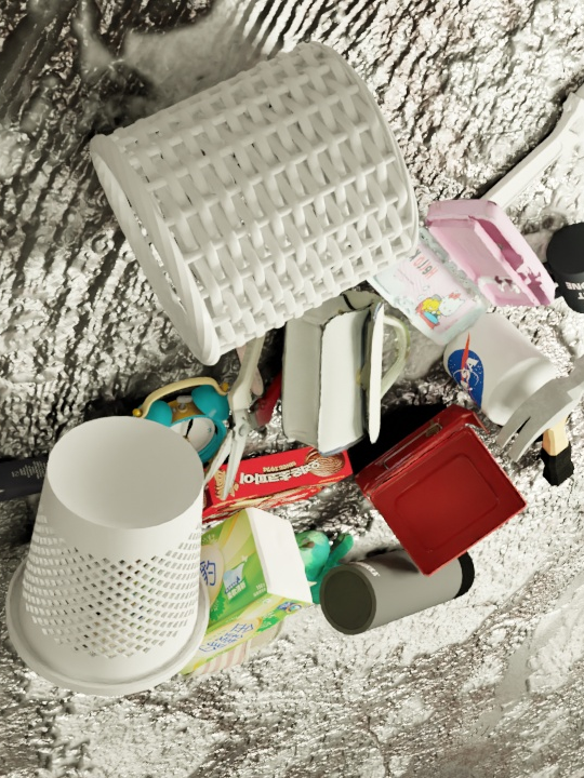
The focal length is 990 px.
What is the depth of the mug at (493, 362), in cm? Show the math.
Edges: (459, 334), (523, 403)
Actual size ≈ 10.6 cm
Size in pixels = √((523 − 459)² + (403 − 334)²) = 94 px
Distance from the camera = focal length × actual size ÷ size in pixels = 990 × 10.6 ÷ 94 = 111.6 cm
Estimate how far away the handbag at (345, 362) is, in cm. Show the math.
Edges: (345, 292), (345, 450)
Actual size ≈ 16.0 cm
Size in pixels = 450 − 292 = 158 px
Distance from the camera = focal length × actual size ÷ size in pixels = 990 × 16.0 ÷ 158 = 100.3 cm
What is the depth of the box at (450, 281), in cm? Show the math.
Edges: (433, 202), (545, 305)
Actual size ≈ 15.4 cm
Size in pixels = √((545 − 433)² + (305 − 202)²) = 152 px
Distance from the camera = focal length × actual size ÷ size in pixels = 990 × 15.4 ÷ 152 = 100.3 cm
